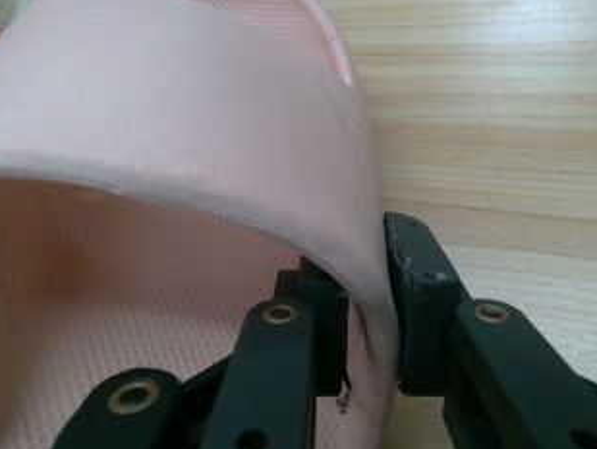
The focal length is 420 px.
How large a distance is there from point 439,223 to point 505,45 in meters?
0.08

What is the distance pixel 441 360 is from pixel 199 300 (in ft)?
0.31

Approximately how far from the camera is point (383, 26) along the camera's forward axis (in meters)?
0.18

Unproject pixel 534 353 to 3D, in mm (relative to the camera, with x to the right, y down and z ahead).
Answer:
(34, 19, 58)

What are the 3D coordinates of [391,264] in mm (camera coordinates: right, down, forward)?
(20, 8, 87)

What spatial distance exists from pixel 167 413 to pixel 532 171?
13.2 cm

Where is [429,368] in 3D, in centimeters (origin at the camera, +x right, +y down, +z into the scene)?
(2.5, 2.7, 7.7)

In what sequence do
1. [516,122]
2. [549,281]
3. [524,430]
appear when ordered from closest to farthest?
[524,430] < [549,281] < [516,122]

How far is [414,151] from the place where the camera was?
0.502 feet

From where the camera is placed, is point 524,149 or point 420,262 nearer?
point 420,262

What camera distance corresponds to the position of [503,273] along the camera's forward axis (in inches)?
4.99

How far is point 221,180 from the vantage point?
6.7cm

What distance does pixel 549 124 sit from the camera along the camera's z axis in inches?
5.53

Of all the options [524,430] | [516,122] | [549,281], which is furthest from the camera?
[516,122]

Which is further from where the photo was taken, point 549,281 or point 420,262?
point 549,281

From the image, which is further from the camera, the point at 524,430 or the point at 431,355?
the point at 431,355

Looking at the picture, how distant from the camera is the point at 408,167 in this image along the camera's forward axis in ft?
0.50

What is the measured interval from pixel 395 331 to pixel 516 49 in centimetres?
13.4

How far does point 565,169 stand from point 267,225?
0.376 feet

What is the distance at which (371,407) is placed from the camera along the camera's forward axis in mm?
86

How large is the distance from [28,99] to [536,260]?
5.24 inches

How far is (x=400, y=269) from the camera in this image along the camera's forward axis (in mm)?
81

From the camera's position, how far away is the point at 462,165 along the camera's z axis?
145mm
